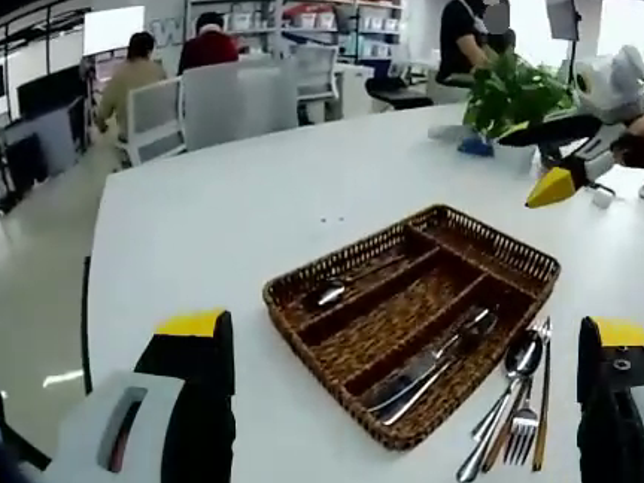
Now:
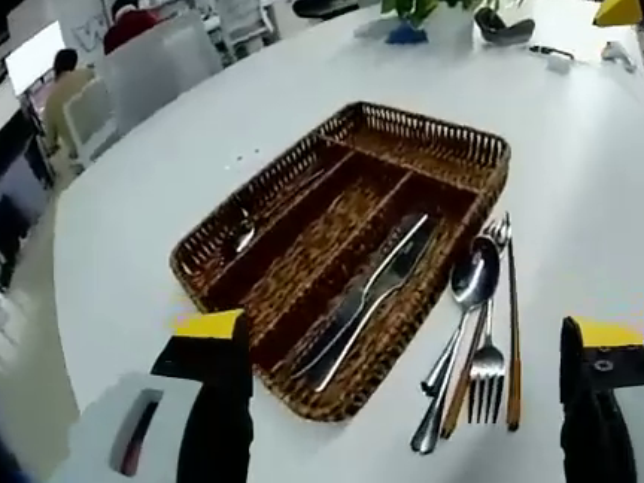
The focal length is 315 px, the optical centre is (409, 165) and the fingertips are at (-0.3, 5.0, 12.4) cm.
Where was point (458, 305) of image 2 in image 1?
[507, 377]
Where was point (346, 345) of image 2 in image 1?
[416, 393]
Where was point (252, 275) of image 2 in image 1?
[339, 325]
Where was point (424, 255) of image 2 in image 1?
[485, 337]
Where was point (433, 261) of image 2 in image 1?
[492, 343]
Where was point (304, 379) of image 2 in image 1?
[377, 413]
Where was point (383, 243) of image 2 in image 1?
[453, 324]
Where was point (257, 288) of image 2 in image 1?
[339, 336]
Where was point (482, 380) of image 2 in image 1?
[519, 432]
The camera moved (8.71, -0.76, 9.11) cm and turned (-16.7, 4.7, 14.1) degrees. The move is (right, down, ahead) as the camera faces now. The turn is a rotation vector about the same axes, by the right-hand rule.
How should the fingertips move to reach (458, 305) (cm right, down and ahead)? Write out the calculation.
Match in image 1: (507, 377)
Lens distortion: too large to triangulate
Depth by eye ~ 26.8 cm
Right of the camera ~ 4.6 cm
Down from the camera ~ 12.9 cm
From the fingertips = (right, down, depth) - fingertips = (4.6, 12.9, 26.8) - (-0.3, 5.0, 12.4) = (4.9, 7.9, 14.4) cm
Between the fingers? no
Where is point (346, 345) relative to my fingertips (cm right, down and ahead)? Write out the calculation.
Match in image 1: (416, 393)
Lens distortion: too large to triangulate
Depth by eye ~ 23.8 cm
Right of the camera ~ -5.4 cm
Down from the camera ~ 15.6 cm
From the fingertips = (right, down, depth) - fingertips = (-5.4, 15.6, 23.8) - (-0.3, 5.0, 12.4) = (-5.1, 10.6, 11.4) cm
Between the fingers? no
